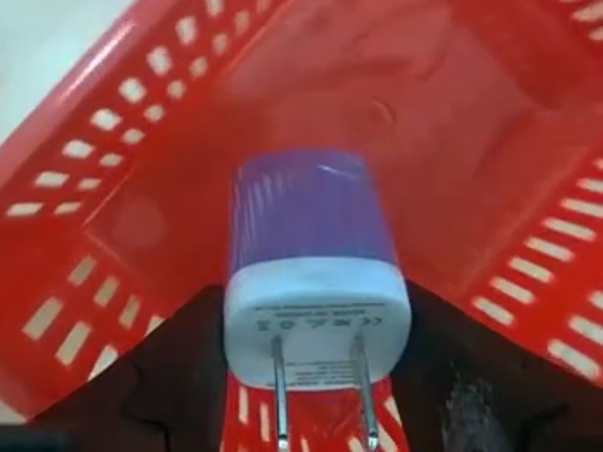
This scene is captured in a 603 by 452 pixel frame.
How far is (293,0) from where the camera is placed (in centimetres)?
13.9

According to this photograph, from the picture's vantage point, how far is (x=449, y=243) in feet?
0.513

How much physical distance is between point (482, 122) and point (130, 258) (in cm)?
10.0

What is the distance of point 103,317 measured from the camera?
0.431 feet

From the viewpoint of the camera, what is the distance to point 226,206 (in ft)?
0.461

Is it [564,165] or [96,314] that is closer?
[96,314]

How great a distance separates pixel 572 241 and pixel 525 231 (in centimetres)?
1.2

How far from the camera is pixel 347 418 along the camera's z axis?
0.153m

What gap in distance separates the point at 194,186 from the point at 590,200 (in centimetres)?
10.6

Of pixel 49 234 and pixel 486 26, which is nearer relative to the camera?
pixel 49 234

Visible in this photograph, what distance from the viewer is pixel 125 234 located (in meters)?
0.136

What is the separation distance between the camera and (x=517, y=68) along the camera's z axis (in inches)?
6.09

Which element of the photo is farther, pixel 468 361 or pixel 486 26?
pixel 486 26

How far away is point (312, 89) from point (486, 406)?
94mm

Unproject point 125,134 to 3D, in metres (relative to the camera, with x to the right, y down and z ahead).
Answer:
(-0.040, -0.021, 0.123)

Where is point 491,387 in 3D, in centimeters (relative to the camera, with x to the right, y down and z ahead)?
(2.2, 1.9, 6.8)

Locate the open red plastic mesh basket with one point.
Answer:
[136,163]

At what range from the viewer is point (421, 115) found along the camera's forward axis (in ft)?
0.492
